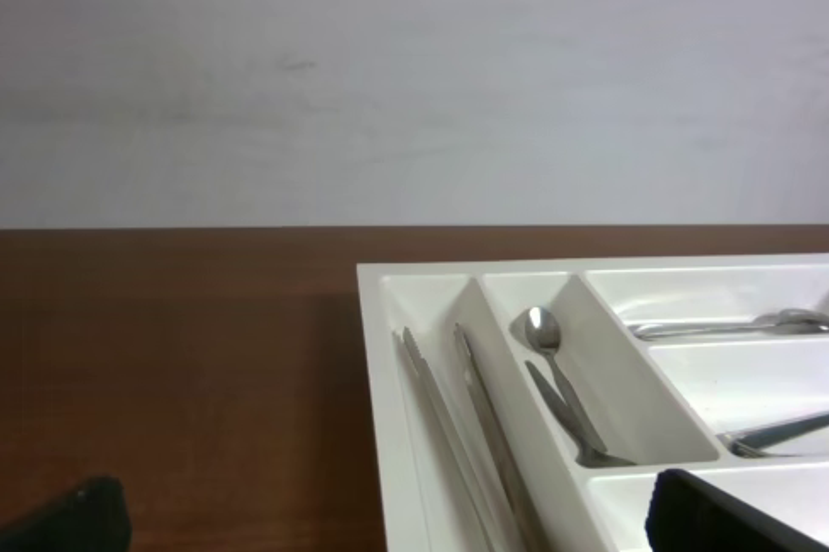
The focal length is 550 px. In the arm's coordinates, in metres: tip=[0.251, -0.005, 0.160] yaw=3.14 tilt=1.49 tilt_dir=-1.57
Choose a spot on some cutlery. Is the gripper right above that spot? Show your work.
Cutlery: pixel (517, 493)
Going straight down, the gripper lands: below the picture
Offset right in the picture ≈ 0.076 m
Offset up in the picture ≈ 0.148 m
Picture right, in the arm's axes = (cos(yaw), sin(yaw)) = (cos(3.14), sin(3.14)) = (-1.000, 0.002)
Picture up, in the arm's axes = (-sin(yaw), cos(yaw)) = (-0.002, -1.000)
Move = offset right × picture right + offset up × picture up = 0.076 × (-1.000, 0.002) + 0.148 × (-0.002, -1.000) = (-0.076, -0.148) m
Goal = tip + move = (0.251, -0.005) + (-0.076, -0.148) = (0.175, -0.153) m
Length of the move = √((-0.076)² + (-0.148)²) = 0.166 m
Lined up (within 0.02 m)? 0.166 ≥ 0.02, so no
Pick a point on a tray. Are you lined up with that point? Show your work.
Tray: pixel (675, 391)
Going straight down, the gripper lands: below the picture
Offset right in the picture ≈ 0.170 m
Offset up in the picture ≈ 0.187 m
Picture right, in the arm's axes = (cos(yaw), sin(yaw)) = (cos(3.14), sin(3.14)) = (-1.000, 0.002)
Picture up, in the arm's axes = (-sin(yaw), cos(yaw)) = (-0.002, -1.000)
Move = offset right × picture right + offset up × picture up = 0.170 × (-1.000, 0.002) + 0.187 × (-0.002, -1.000) = (-0.170, -0.187) m
Goal = tip + move = (0.251, -0.005) + (-0.170, -0.187) = (0.081, -0.192) m
Length of the move = √((-0.170)² + (-0.187)²) = 0.253 m
Lined up (within 0.02 m)? 0.253 ≥ 0.02, so no
